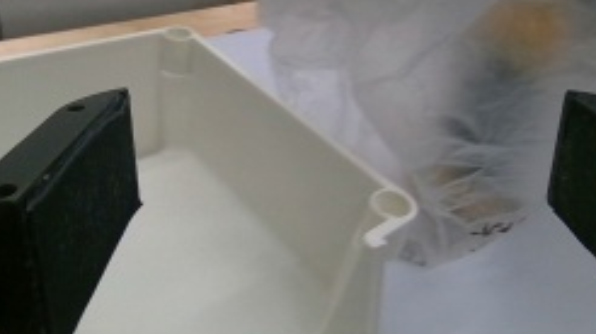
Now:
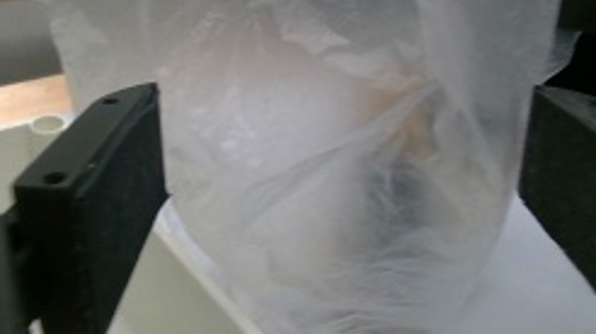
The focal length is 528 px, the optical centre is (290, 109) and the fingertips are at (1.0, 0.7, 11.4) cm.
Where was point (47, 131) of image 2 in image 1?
[180, 38]
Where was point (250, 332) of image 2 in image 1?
[386, 184]
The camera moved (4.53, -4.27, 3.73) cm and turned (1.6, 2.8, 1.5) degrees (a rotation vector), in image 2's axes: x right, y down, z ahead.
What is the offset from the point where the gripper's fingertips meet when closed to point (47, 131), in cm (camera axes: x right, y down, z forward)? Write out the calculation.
In image 1: (180, 38)
Lens distortion: small
Without the rotation = (180, 38) rotated by (-1.6, -2.8, -1.5) degrees = (152, 55)
Shift in x = 152 - 47 = 105 px
Pixels from centre = 152 - 290 = -138 px
Depth = (focal length * move right - pixels from centre * move ahead) / shift = (528 * 4.53 - (-138) * 3.73) / 105 = (2391.84 - (-514.74)) / 105 = 2906.58 / 105 = 27.7 cm
Right of the camera = (x - centre x) * depth / focal length = (47 - 290) * 27.7 / 528 = -12.7 cm
Down from the camera = (y - centre y) * depth / focal length = (131 - 109) * 27.7 / 528 = 1.2 cm
From the fingertips = (right, down, depth) - fingertips = (-12.7, 1.2, 27.7) - (1.0, 0.7, 11.4) = (-13.7, 0.5, 16.3) cm
Between the fingers? no
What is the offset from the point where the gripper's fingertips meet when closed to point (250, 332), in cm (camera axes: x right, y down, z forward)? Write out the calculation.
In image 1: (386, 184)
Lens distortion: small
Without the rotation = (386, 184) rotated by (-1.6, -2.8, -1.5) degrees = (362, 196)
Shift in y = 196 - 332 = -136 px
Pixels from centre = 196 - 109 = 87 px
Depth = (focal length * move down - pixels from centre * move ahead) / shift = (528 * (-4.27) - 87 * 3.73) / (-136) = (-2254.56 - 324.51) / (-136) = -2579.07 / (-136) = 19.0 cm
Right of the camera = (x - centre x) * depth / focal length = (250 - 290) * 19.0 / 528 = -1.4 cm
Down from the camera = (y - centre y) * depth / focal length = (332 - 109) * 19.0 / 528 = 8.0 cm
From the fingertips = (right, down, depth) - fingertips = (-1.4, 8.0, 19.0) - (1.0, 0.7, 11.4) = (-2.4, 7.3, 7.6) cm
Between the fingers? no
